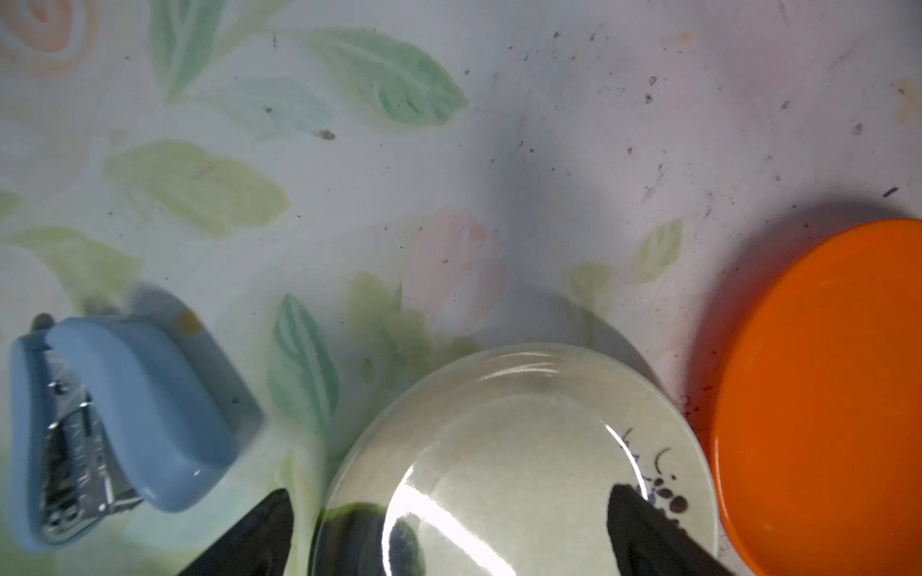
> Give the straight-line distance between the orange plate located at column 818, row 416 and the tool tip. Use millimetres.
169 millimetres
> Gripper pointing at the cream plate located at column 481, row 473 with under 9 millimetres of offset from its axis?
Nope
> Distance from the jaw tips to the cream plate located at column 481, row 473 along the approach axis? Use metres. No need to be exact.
0.02 metres
